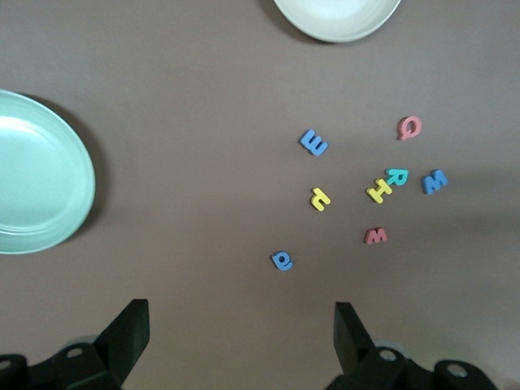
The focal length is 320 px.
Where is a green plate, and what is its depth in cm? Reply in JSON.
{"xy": [47, 180], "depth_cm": 39.9}
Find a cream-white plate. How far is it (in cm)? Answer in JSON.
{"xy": [331, 20], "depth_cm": 41.7}
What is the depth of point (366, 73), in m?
0.45
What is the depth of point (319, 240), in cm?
50.7
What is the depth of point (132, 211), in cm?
43.5
